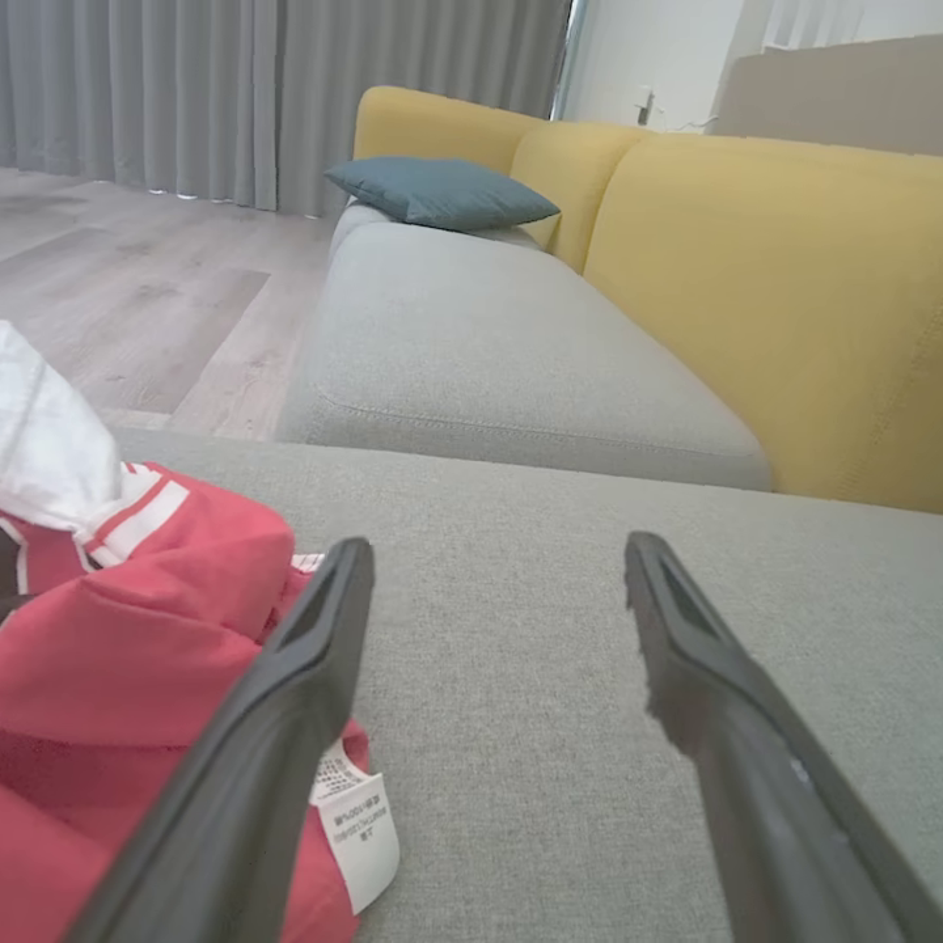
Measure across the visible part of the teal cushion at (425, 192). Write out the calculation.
True span ≈ 57.1 cm
Opposite edges: (341, 187), (550, 201)
Span in the image = √((550 − 341)² + (201 − 187)²) = 209 px
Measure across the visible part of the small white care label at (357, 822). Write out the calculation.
True span ≈ 2.2 cm
Opposite edges: (326, 835), (390, 810)
Span in the image = √((390 − 326)² + (835 − 810)²) = 69 px
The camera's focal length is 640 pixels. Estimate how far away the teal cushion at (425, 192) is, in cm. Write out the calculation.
Depth = focal length × true span / span in the image = 640 × 57.1 / 209 = 174.9 cm
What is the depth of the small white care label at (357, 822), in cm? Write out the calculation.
Depth = focal length × true span / span in the image = 640 × 2.2 / 69 = 20.4 cm
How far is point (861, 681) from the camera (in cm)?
33.2
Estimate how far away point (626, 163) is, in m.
1.474
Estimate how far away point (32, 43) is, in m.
2.901
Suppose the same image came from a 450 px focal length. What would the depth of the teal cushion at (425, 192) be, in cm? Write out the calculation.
Depth = focal length × true span / span in the image = 450 × 57.1 / 209 = 122.9 cm
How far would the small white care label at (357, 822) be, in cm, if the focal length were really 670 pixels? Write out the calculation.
Depth = focal length × true span / span in the image = 670 × 2.2 / 69 = 21.4 cm
